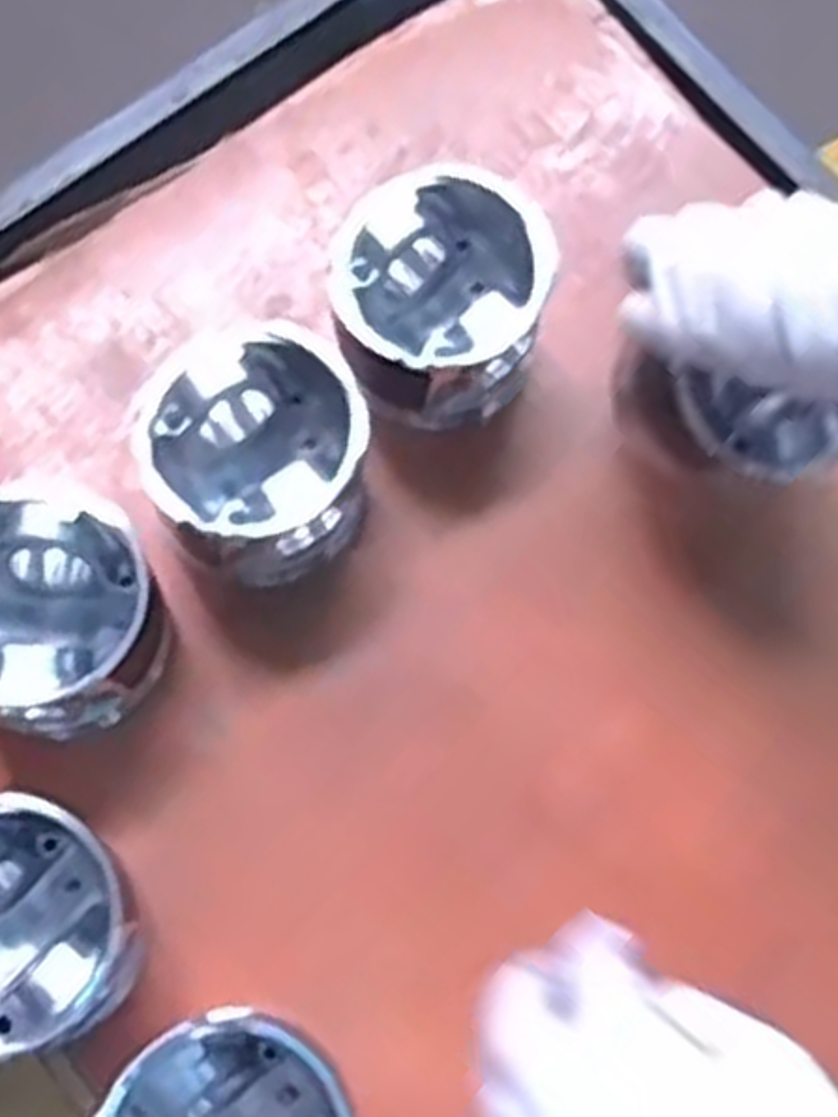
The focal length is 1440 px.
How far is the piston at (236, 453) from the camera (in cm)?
64.0
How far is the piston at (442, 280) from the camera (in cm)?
66.7
